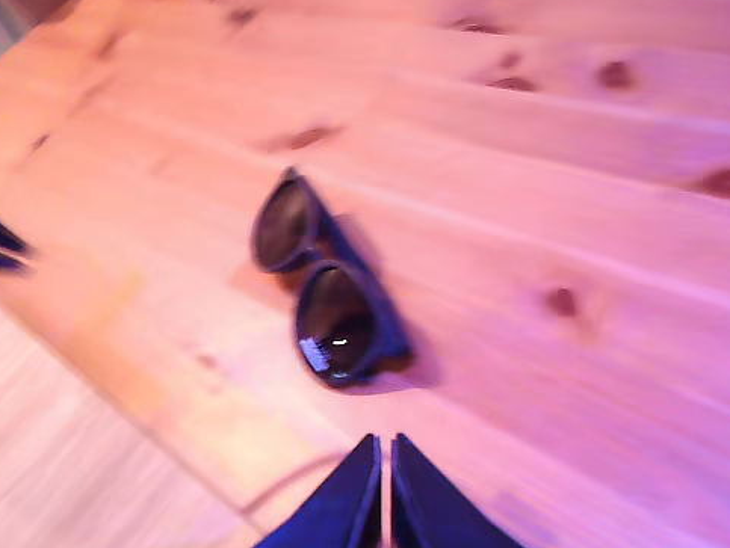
the spot at pixel 306,299 depth estimate: 0.329m
distance from camera to the sunglasses seen at 327,290: 0.324m
the spot at pixel 605,381 distance to camera: 0.263m
